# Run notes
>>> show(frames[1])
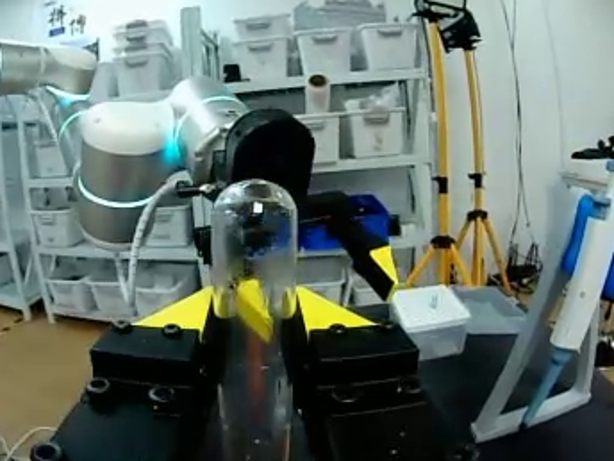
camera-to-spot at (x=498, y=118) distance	2.21 m
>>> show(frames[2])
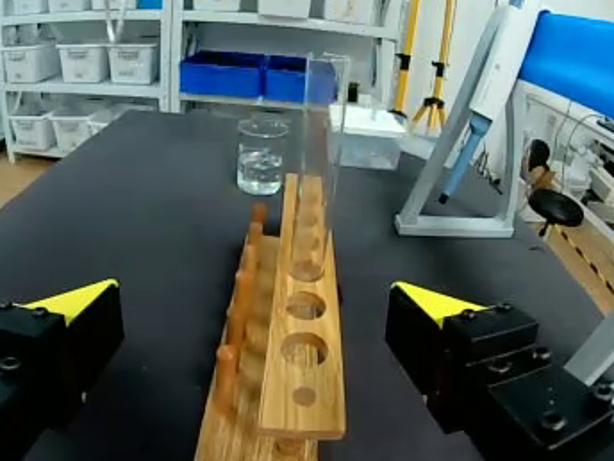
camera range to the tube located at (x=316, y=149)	0.18 m
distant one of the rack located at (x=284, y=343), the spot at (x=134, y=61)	the spot at (x=134, y=61)
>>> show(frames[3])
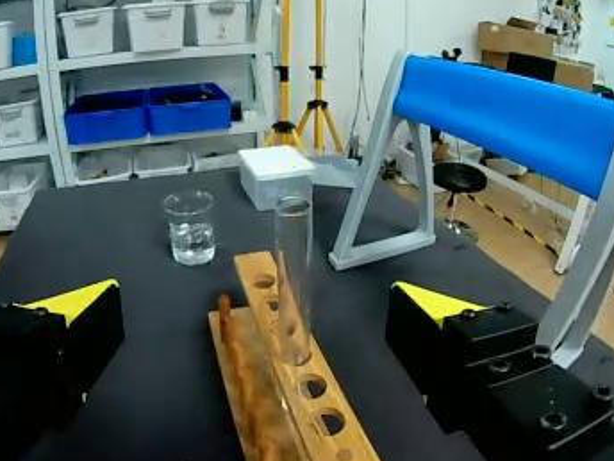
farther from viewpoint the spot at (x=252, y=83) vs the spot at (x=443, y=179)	the spot at (x=252, y=83)
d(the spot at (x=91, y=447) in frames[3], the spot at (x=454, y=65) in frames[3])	0.48 m
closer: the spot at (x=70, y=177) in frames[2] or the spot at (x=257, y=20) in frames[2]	the spot at (x=70, y=177) in frames[2]
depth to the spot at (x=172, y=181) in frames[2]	0.48 m
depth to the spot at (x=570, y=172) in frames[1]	1.96 m
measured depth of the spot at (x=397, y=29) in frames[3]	2.51 m
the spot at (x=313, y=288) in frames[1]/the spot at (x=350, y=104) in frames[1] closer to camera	the spot at (x=350, y=104) in frames[1]
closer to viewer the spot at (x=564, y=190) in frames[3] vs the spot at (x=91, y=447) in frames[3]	the spot at (x=91, y=447) in frames[3]
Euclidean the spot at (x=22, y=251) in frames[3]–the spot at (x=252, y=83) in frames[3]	2.10 m
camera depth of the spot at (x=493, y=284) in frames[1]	2.29 m
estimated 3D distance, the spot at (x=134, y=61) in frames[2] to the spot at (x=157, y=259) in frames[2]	1.82 m
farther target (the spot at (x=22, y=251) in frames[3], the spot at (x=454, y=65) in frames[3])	the spot at (x=22, y=251) in frames[3]
